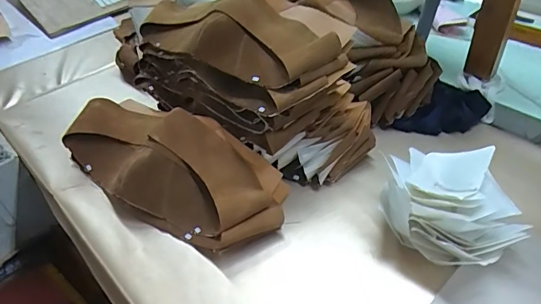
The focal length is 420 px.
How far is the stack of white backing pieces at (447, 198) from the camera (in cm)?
47.2
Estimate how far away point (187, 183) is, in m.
0.523
